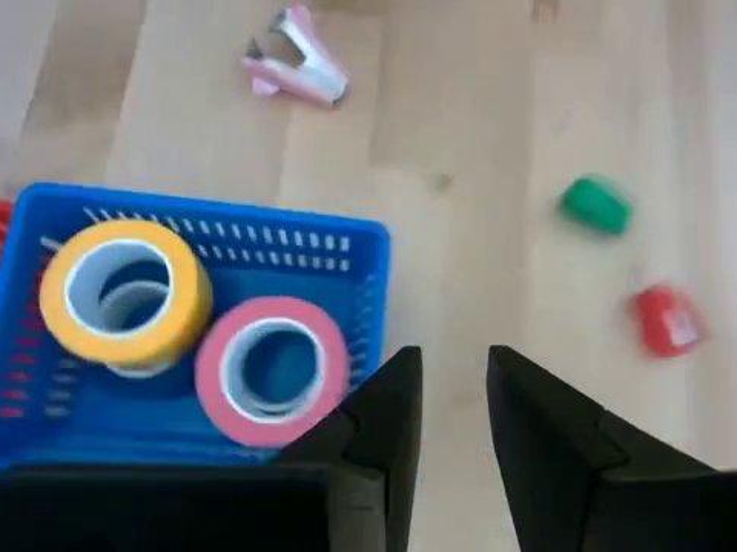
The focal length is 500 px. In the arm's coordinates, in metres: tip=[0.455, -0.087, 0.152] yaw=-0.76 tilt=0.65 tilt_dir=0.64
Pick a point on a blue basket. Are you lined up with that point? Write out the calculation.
Blue basket: at (49, 408)
Going straight down, the gripper lands at: (390, 404)
Gap right in the image ≈ -0.150 m
Gap up in the image ≈ -0.003 m
Image right, in the arm's axes = (cos(yaw), sin(yaw)) = (cos(-0.76), sin(-0.76)) = (0.725, -0.689)
Image up, in the arm's axes = (-sin(yaw), cos(yaw)) = (0.689, 0.725)
Move = gap right * image right + gap up * image up = -0.150 * (0.725, -0.689) + (-0.003) * (0.689, 0.725) = (-0.111, 0.101) m
Target = tip + move = (0.455, -0.087) + (-0.111, 0.101) = (0.344, 0.014) m
Length of the move = sqrt((-0.111)^2 + 0.101^2) = 0.150 m
Lined up (within 0.02 m)? 0.150 >= 0.02, so no
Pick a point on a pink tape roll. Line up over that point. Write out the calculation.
Pink tape roll: at (260, 423)
Going straight down, the gripper lands at: (390, 404)
Gap right in the image ≈ -0.056 m
Gap up in the image ≈ -0.011 m
Image right, in the arm's axes = (cos(yaw), sin(yaw)) = (cos(-0.76), sin(-0.76)) = (0.725, -0.689)
Image up, in the arm's axes = (-sin(yaw), cos(yaw)) = (0.689, 0.725)
Move = gap right * image right + gap up * image up = -0.056 * (0.725, -0.689) + (-0.011) * (0.689, 0.725) = (-0.048, 0.031) m
Target = tip + move = (0.455, -0.087) + (-0.048, 0.031) = (0.407, -0.056) m
Length of the move = sqrt((-0.048)^2 + 0.031^2) = 0.057 m
Already lined up (within 0.02 m)? 0.057 >= 0.02, so no
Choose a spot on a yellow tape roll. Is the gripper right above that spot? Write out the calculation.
Yellow tape roll: at (114, 244)
Going straight down, the gripper lands at: (390, 404)
Gap right in the image ≈ -0.120 m
Gap up in the image ≈ 0.061 m
Image right, in the arm's axes = (cos(yaw), sin(yaw)) = (cos(-0.76), sin(-0.76)) = (0.725, -0.689)
Image up, in the arm's axes = (-sin(yaw), cos(yaw)) = (0.689, 0.725)
Move = gap right * image right + gap up * image up = -0.120 * (0.725, -0.689) + 0.061 * (0.689, 0.725) = (-0.045, 0.127) m
Target = tip + move = (0.455, -0.087) + (-0.045, 0.127) = (0.410, 0.040) m
Length of the move = sqrt((-0.045)^2 + 0.127^2) = 0.135 m
Lined up (within 0.02 m)? 0.135 >= 0.02, so no
